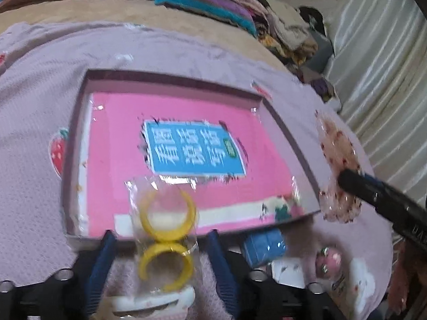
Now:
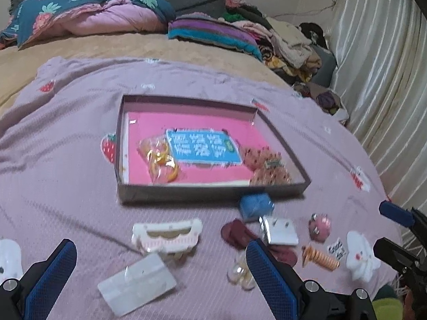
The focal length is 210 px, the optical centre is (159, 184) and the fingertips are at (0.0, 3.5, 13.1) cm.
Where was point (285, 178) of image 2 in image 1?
[298, 203]
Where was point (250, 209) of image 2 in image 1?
[259, 256]
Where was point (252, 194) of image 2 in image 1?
[262, 232]
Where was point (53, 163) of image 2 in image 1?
out of view
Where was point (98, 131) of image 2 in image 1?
[48, 126]
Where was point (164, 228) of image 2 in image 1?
[139, 305]
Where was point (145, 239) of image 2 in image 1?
out of view
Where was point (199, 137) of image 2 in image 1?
[190, 134]
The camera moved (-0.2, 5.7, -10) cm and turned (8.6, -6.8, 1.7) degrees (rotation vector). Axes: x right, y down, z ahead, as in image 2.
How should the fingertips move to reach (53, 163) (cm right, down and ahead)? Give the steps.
In image 1: out of view, so can't triangulate
Depth ≈ 28.2 cm
Right of the camera ≈ -15.8 cm
Down from the camera ≈ -3.1 cm
Offset = (right, down, depth) − fingertips = (-15.8, -3.1, 28.2) − (0.0, 3.5, 13.1) = (-15.8, -6.6, 15.1) cm
Between the fingers? no
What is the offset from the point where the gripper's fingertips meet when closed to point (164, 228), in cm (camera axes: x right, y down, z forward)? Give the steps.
In image 1: (139, 305)
Lens distortion: too large to triangulate
Depth ≈ 21.4 cm
Right of the camera = (x − centre x) × depth ÷ focal length = (164 − 159) × 21.4 ÷ 210 = 0.5 cm
Down from the camera = (y − centre y) × depth ÷ focal length = (228 − 184) × 21.4 ÷ 210 = 4.5 cm
Offset = (right, down, depth) − fingertips = (0.5, 4.5, 21.4) − (0.0, 3.5, 13.1) = (0.5, 1.0, 8.3) cm
Between the fingers? no
